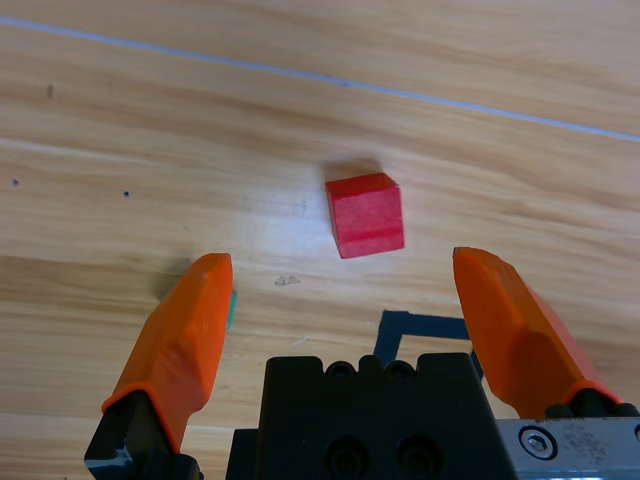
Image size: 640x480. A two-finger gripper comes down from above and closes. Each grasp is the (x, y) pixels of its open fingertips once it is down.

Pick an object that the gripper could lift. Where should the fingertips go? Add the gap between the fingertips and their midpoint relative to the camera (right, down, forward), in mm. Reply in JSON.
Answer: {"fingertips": [[314, 217], [407, 200]], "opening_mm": 63, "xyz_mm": [28, -22, 260]}

